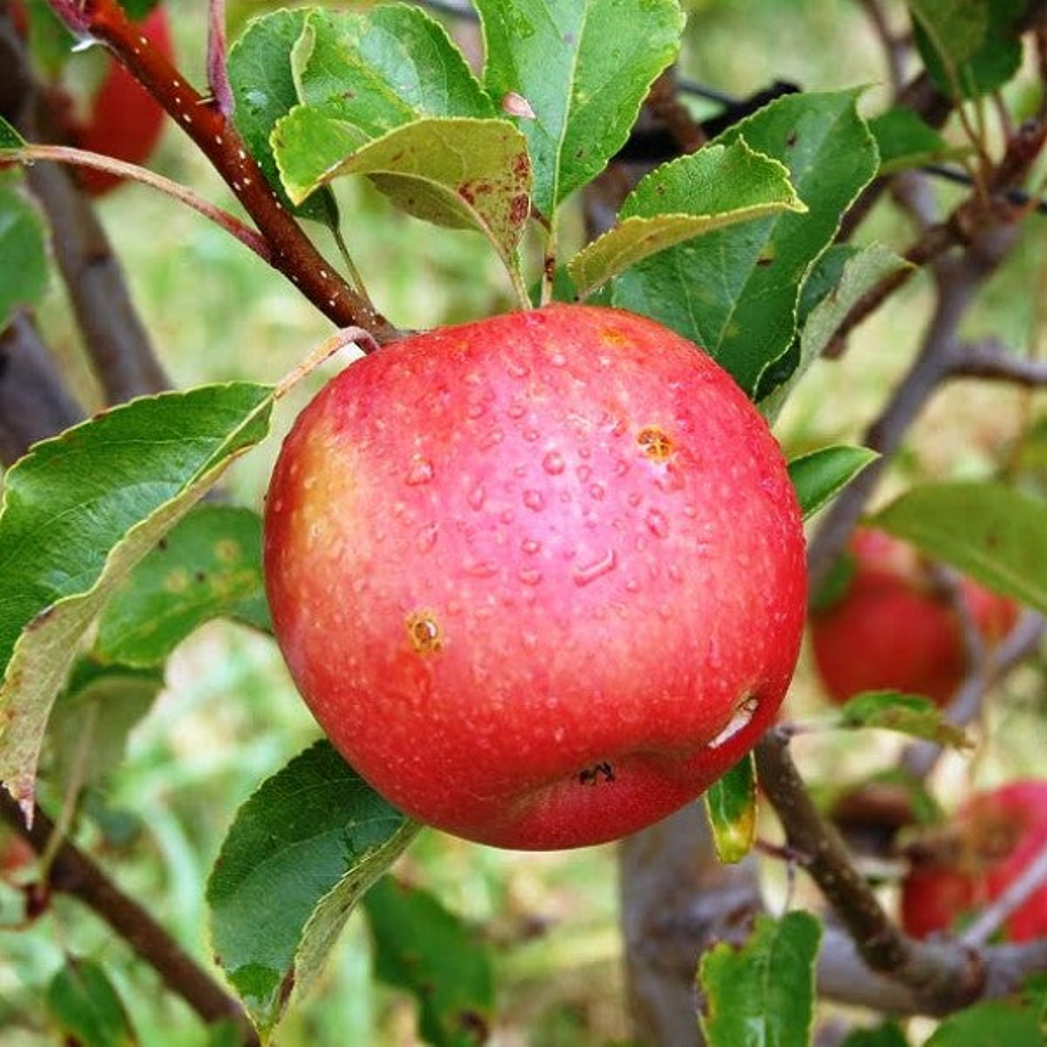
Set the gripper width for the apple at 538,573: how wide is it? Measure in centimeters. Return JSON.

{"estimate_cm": 7.5}

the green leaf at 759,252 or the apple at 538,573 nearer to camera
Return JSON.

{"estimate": "apple"}

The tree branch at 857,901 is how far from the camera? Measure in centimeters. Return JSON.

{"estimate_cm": 46.6}

